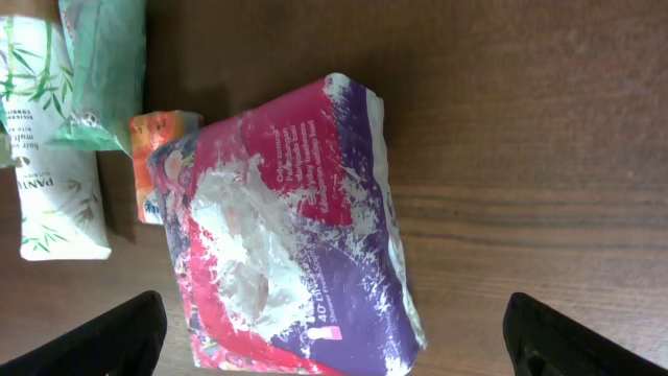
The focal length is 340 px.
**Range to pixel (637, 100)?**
Approx. 14.0 cm

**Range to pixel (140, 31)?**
Approx. 23.7 cm

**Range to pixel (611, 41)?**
Approx. 14.2 cm

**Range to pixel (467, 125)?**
Approx. 16.8 cm

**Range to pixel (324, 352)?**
Approx. 15.3 cm

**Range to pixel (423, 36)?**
Approx. 17.2 cm

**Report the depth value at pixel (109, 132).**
Approx. 22.4 cm

